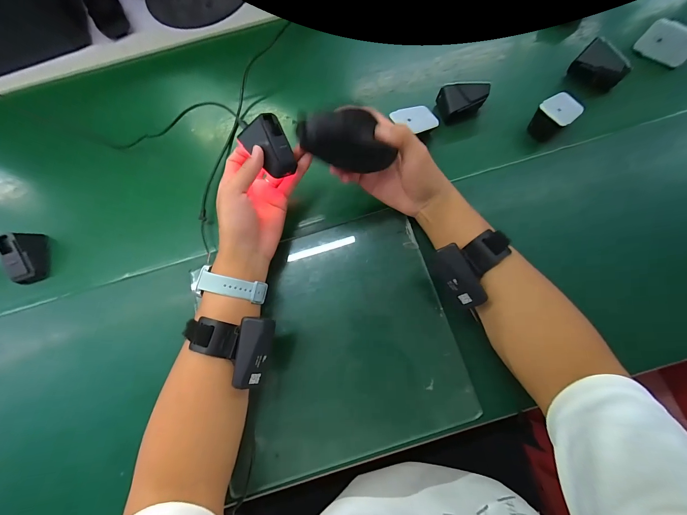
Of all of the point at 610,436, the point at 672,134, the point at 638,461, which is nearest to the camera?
the point at 638,461

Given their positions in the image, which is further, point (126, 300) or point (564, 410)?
point (126, 300)

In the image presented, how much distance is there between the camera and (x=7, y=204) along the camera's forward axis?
0.580 metres

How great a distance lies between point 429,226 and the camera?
36.2 centimetres

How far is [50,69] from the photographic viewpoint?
48.8 cm

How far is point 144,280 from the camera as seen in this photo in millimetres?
418

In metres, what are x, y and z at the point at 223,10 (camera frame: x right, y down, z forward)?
(-0.212, -0.436, 0.522)

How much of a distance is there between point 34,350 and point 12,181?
0.389 metres

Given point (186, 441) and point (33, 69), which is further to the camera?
point (33, 69)

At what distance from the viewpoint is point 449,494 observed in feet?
1.117

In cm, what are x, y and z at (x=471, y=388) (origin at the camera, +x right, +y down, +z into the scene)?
(15.1, 15.5, 34.8)

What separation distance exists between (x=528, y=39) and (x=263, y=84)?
0.420 m

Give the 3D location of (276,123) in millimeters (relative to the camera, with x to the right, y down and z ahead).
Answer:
(-75, -151, 333)

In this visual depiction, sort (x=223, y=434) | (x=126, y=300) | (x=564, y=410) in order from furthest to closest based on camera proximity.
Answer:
1. (x=126, y=300)
2. (x=223, y=434)
3. (x=564, y=410)

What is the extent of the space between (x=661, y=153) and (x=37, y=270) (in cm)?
93.6

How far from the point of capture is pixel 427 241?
372 millimetres

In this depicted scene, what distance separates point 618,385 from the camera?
0.805 feet

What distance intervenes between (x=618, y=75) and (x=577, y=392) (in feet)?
1.492

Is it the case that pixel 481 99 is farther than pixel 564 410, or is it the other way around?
pixel 481 99

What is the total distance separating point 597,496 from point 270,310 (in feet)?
1.107

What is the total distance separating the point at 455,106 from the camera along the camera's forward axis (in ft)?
1.371

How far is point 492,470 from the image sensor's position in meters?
0.385

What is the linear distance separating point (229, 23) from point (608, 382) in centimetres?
71.0
